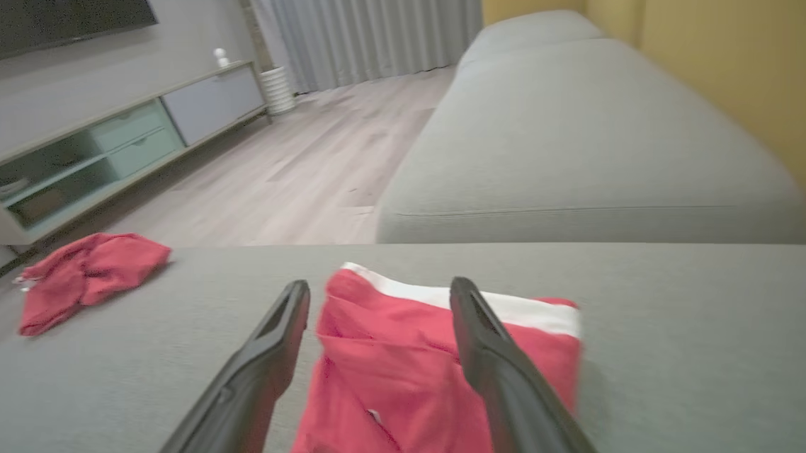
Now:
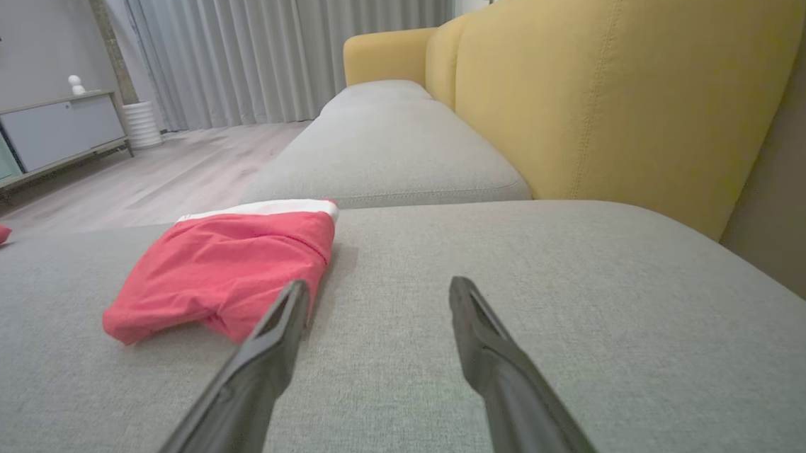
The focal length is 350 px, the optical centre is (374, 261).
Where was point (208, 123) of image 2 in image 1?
[336, 82]
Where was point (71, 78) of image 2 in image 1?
[216, 51]
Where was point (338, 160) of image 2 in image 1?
[505, 151]
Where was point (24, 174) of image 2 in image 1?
[186, 148]
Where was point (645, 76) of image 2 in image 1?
out of view
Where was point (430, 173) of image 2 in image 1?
[649, 174]
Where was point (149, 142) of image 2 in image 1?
[284, 107]
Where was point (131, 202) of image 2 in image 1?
[271, 174]
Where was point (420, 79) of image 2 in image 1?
[580, 6]
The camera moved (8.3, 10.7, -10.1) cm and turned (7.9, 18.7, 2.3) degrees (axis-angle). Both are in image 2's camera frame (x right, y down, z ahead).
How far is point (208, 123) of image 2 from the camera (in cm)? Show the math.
Same point in image 1: (336, 82)
Lens distortion: small
Corrected for the turn = (336, 82) rotated by (-7.9, -18.7, -2.3) degrees = (211, 130)
Shift in y = 130 − 123 = 7 px, too small to triangulate
Depth ≈ 369.4 cm
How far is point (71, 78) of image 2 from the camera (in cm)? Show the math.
Same point in image 1: (216, 51)
Lens distortion: too large to triangulate
Depth ≈ 243.2 cm
